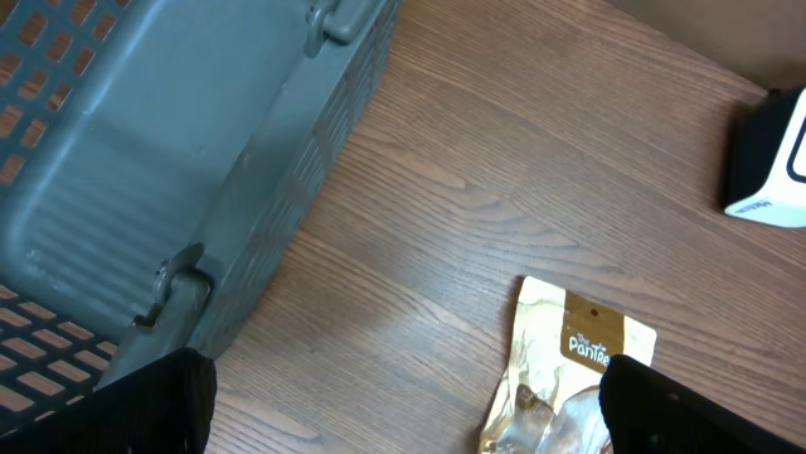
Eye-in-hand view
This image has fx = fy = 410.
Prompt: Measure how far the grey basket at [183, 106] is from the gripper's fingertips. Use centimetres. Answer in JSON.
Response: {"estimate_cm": 39.8}

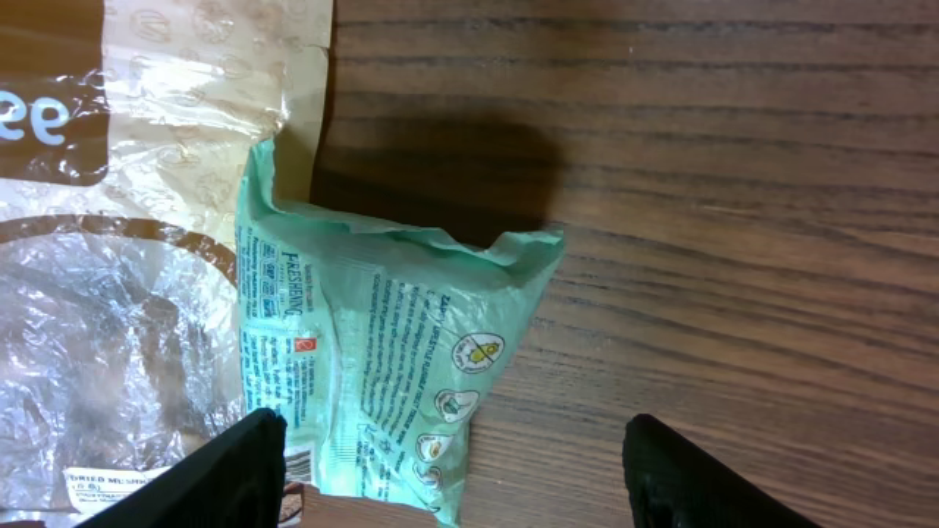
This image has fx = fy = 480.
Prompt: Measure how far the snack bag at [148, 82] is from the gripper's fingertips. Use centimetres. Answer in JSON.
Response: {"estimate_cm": 10.1}

